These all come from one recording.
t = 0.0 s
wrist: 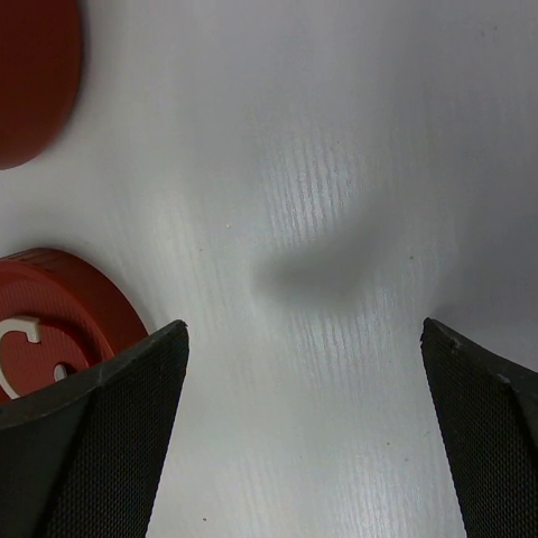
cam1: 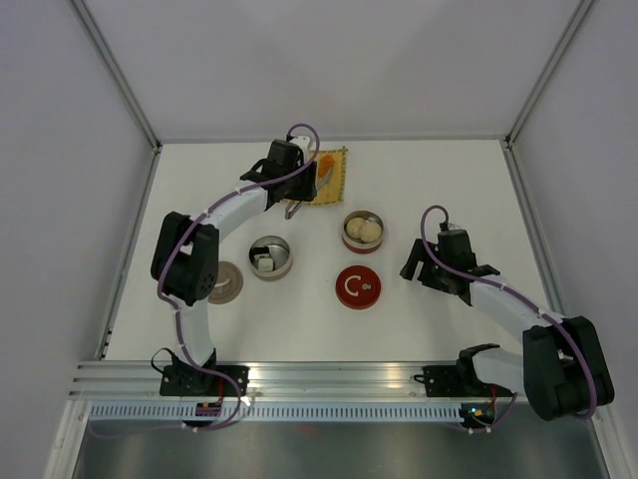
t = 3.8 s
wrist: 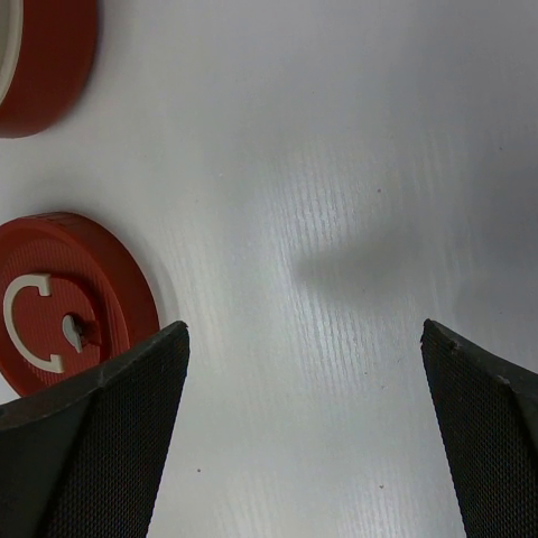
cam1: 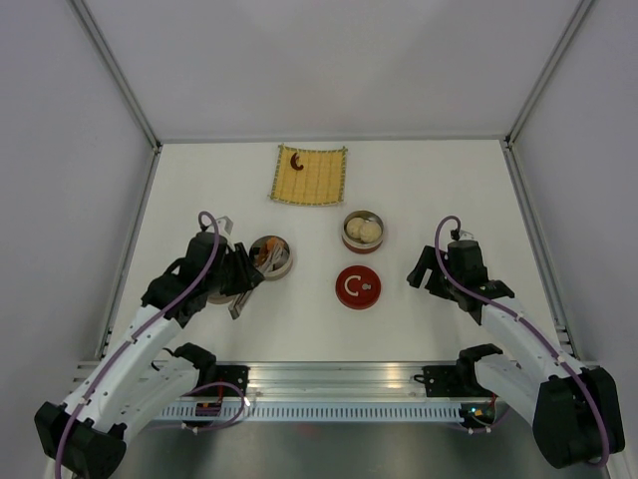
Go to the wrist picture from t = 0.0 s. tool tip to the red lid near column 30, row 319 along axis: 35 millimeters.
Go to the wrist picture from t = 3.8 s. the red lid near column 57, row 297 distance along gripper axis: 54 millimeters.
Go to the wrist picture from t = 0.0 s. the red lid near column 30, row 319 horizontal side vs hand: Left.
